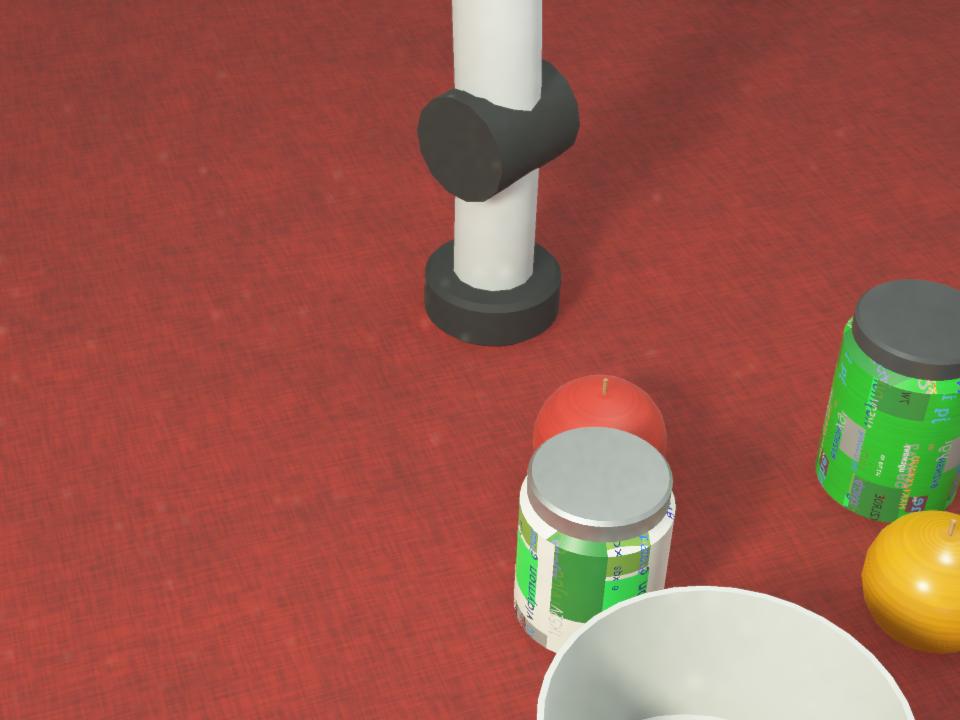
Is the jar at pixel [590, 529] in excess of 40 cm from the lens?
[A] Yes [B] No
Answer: A
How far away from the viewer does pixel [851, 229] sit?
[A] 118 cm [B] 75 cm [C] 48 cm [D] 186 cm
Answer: A
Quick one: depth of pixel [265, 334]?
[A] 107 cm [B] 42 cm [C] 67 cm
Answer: A
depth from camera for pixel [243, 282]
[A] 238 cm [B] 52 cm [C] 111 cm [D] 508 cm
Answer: C
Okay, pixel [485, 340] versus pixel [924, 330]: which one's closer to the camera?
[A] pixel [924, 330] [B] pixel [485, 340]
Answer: A
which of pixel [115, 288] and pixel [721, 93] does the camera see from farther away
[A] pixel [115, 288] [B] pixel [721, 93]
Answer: B
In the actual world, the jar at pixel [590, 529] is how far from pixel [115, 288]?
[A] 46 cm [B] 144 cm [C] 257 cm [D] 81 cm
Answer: A
